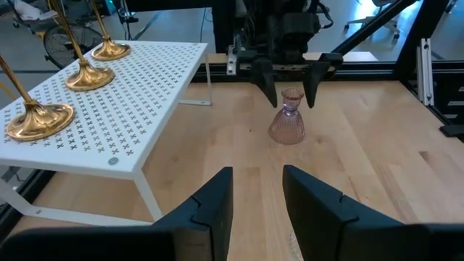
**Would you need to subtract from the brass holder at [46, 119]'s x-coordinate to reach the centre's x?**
No

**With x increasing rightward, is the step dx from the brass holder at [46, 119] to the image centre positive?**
Yes

